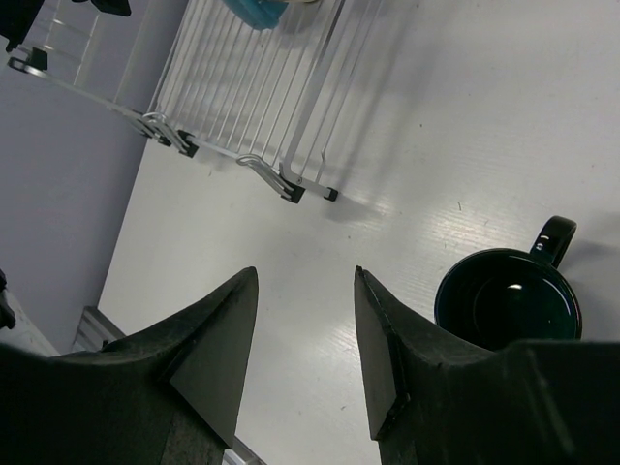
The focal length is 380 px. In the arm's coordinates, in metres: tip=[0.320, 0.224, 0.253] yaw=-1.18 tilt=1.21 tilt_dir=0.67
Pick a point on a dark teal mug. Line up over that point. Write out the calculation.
Dark teal mug: pixel (509, 305)
Spot straight below the gripper: (448, 300)
Gap right in the image ≈ 0.028 m
Gap up in the image ≈ -0.003 m
Image right, in the arm's axes = (cos(yaw), sin(yaw)) = (cos(-1.18), sin(-1.18)) = (0.381, -0.925)
Image up, in the arm's axes = (-sin(yaw), cos(yaw)) = (0.925, 0.381)
Move = gap right × image right + gap up × image up = 0.028 × (0.381, -0.925) + (-0.003) × (0.925, 0.381) = (0.008, -0.027) m
New position = tip + move = (0.320, 0.224) + (0.008, -0.027) = (0.328, 0.197) m
Distance to move = √(0.008² + (-0.027)²) = 0.028 m
Lined up before the move (within 0.02 m)? 0.028 ≥ 0.02, so no
